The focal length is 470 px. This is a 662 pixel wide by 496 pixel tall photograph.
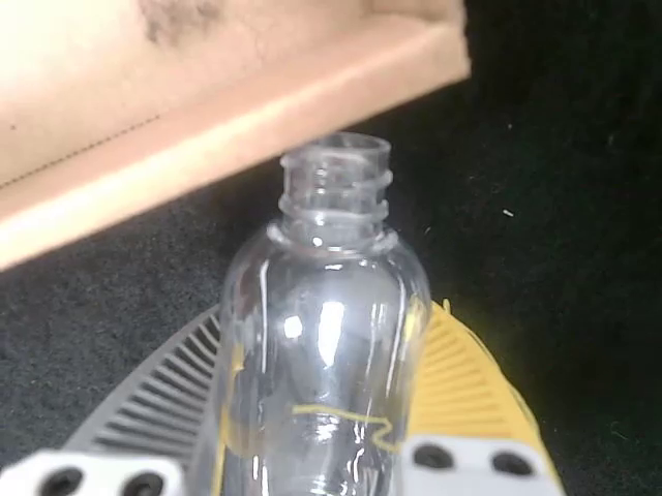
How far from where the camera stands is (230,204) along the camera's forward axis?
12.4cm

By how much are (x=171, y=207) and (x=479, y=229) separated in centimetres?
8.2

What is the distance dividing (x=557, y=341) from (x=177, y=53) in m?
0.129

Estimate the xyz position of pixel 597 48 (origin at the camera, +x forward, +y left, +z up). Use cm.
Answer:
(10.9, -6.5, 4.5)

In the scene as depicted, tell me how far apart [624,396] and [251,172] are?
0.132 m

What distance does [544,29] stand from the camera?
108 millimetres

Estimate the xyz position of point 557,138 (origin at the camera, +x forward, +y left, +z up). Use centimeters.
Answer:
(11.7, -5.9, 2.6)

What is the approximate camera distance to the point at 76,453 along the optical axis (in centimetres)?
9.5

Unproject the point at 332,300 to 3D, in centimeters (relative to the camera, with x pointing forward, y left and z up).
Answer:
(11.6, -0.3, -1.4)

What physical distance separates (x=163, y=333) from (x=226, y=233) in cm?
3.7

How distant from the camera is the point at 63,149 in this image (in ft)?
0.381

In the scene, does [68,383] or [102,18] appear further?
[68,383]

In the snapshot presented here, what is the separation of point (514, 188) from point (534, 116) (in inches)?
0.72

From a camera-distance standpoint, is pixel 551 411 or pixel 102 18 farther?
pixel 551 411

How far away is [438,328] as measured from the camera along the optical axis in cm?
13.8

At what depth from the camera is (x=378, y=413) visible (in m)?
0.119

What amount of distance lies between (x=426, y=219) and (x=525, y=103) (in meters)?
0.037

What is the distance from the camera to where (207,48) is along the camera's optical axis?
107mm

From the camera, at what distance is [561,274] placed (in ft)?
0.430

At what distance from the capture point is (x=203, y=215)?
0.124 meters
